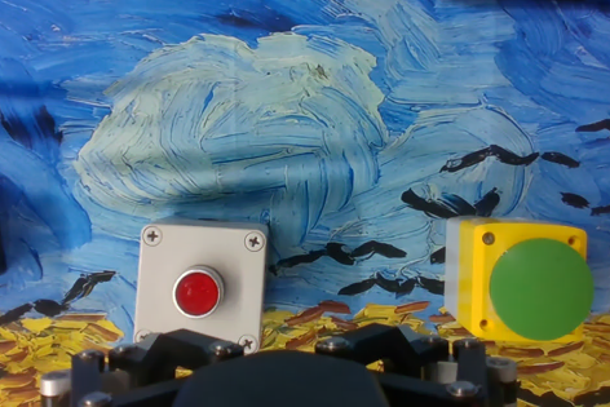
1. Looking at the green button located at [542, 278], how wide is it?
About 2.3 inches.
